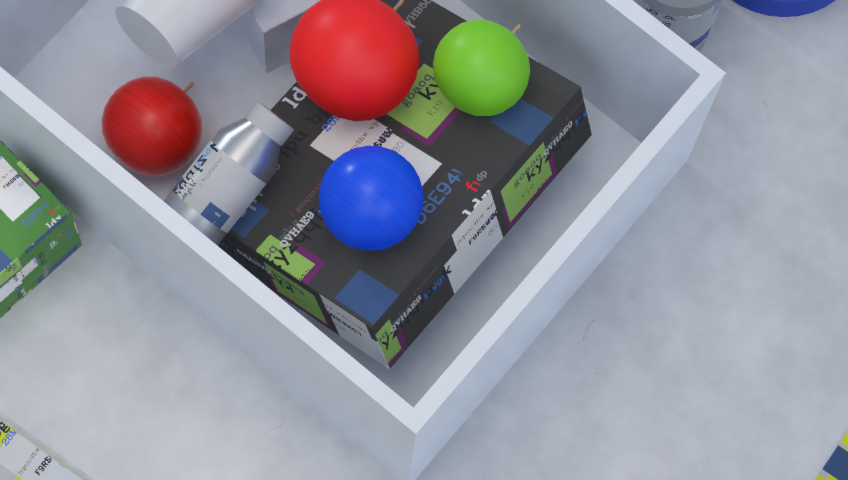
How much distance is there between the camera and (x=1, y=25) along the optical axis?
1578mm

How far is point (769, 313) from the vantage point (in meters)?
1.637

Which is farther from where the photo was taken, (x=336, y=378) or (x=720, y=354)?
(x=720, y=354)

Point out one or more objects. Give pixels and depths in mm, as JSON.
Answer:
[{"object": "bottle", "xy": [230, 172], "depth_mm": 1521}]

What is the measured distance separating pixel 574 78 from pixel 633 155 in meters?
0.183

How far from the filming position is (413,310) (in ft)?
5.037

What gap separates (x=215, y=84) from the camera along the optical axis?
1.667 meters

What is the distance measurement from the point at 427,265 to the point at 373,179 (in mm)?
74

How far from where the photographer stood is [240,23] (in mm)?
1662

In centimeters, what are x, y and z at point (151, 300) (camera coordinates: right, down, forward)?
(-18.2, 4.1, 162.3)

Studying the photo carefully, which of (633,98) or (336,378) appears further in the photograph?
(633,98)

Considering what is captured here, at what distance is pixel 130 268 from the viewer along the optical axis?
64.14 inches

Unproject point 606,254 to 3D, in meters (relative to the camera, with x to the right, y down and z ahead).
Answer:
(0.124, 0.010, 1.641)

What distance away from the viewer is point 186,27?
1.528 m

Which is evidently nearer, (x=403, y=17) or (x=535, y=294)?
(x=535, y=294)

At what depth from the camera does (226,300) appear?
1.511 metres

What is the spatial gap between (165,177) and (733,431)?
0.419m

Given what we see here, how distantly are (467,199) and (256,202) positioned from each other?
0.139 m
